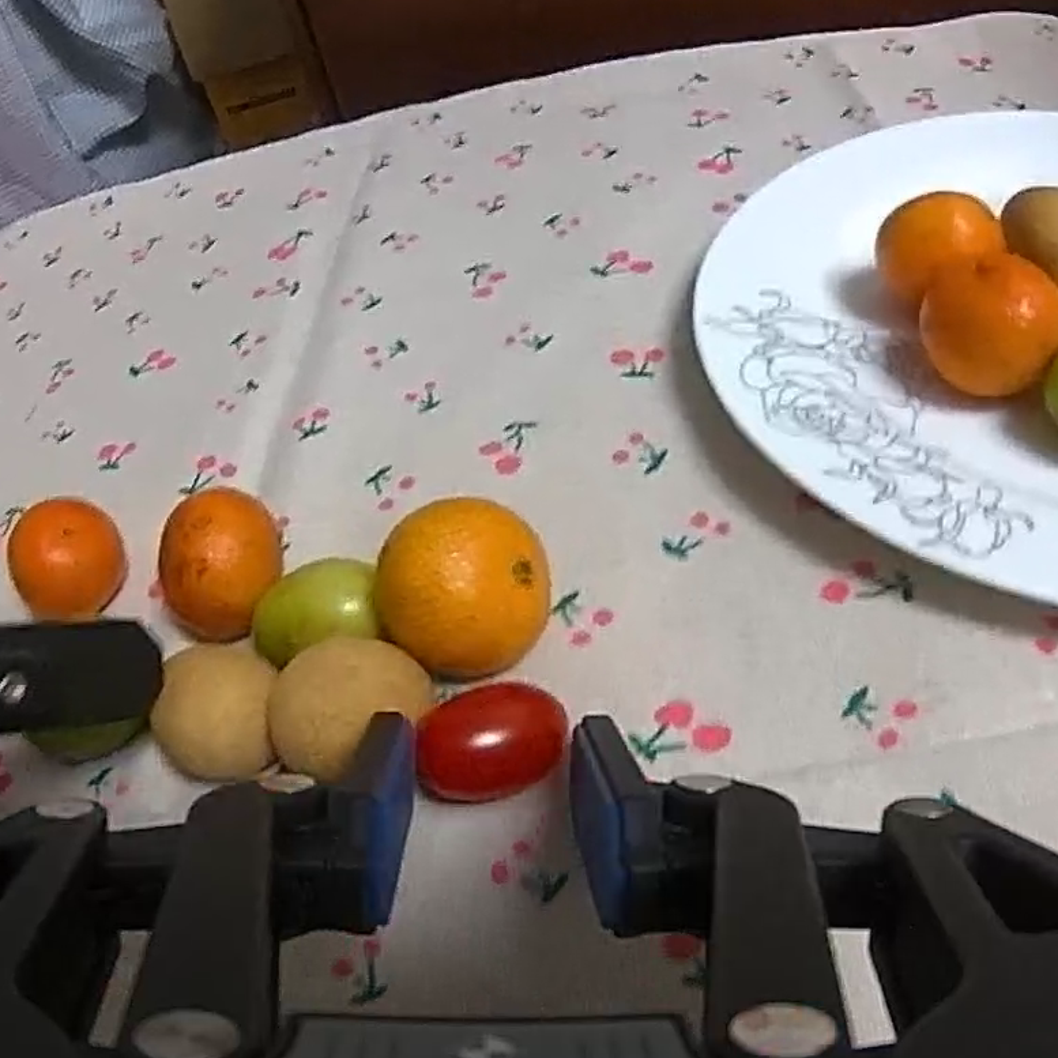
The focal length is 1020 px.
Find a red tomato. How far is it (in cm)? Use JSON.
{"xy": [490, 740], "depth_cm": 16.2}
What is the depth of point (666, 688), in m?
0.182
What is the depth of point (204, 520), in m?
0.208
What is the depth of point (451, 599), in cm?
17.7
